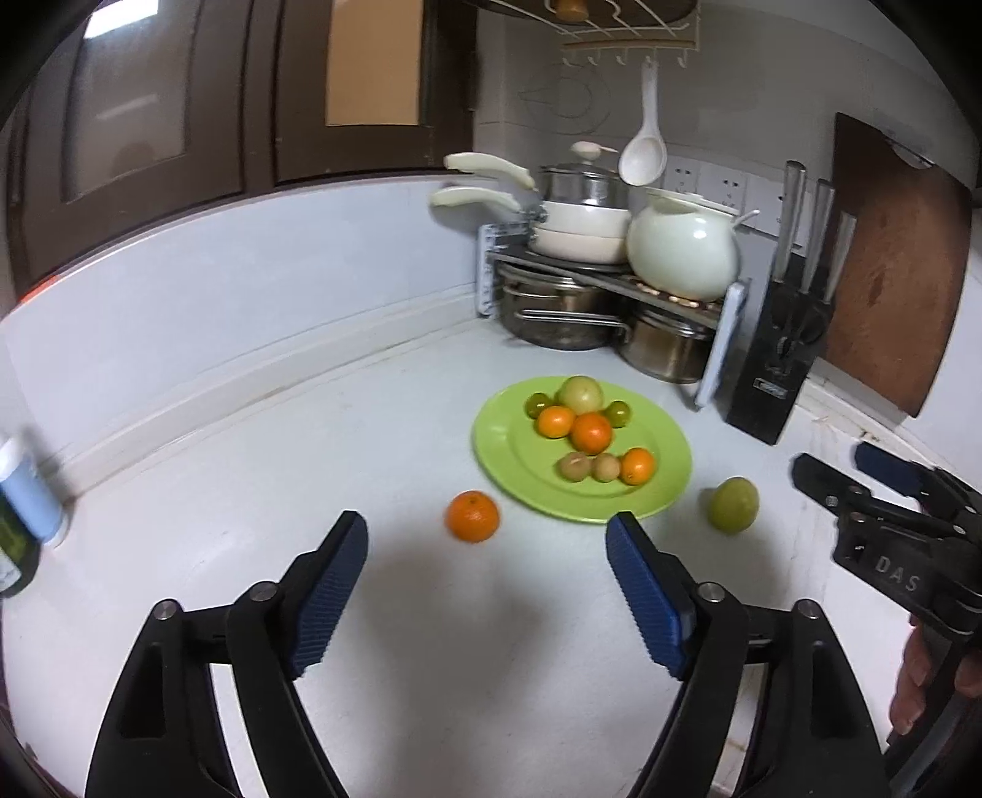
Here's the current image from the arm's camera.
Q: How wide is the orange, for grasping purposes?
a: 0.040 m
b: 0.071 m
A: a
